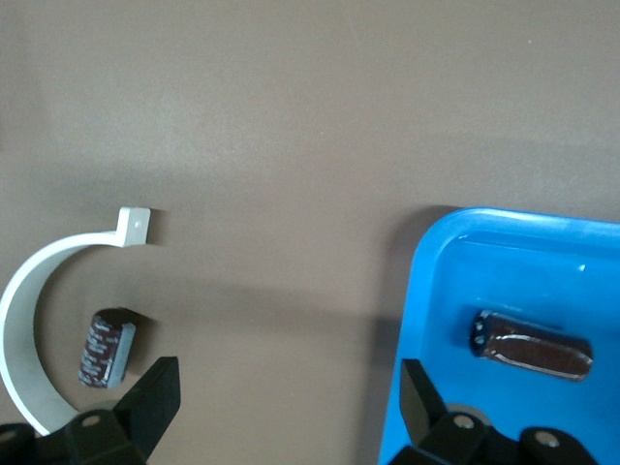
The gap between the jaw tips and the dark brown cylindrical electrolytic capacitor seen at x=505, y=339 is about 13.4 centimeters.
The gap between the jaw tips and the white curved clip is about 22.0 centimeters.
